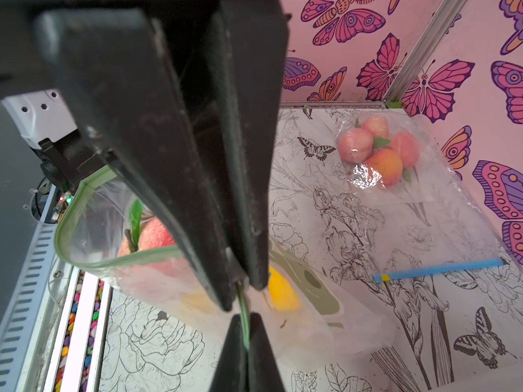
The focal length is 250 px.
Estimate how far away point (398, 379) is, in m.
0.343
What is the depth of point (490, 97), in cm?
52.4
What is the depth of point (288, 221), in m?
0.463
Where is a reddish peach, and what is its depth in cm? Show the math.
Location: (404, 145)
Edge pixels: (394, 135), (417, 160)
Apparent span = sqrt((417 - 394)**2 + (160 - 135)**2) = 34 px
True span ~ 6.8 cm
Distance = focal length * true span / apparent span = 250 * 6.8 / 34 = 50.0 cm
